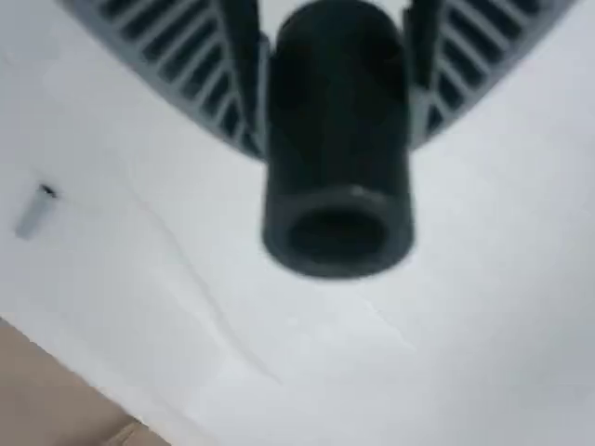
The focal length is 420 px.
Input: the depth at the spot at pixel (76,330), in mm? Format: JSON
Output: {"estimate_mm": 289}
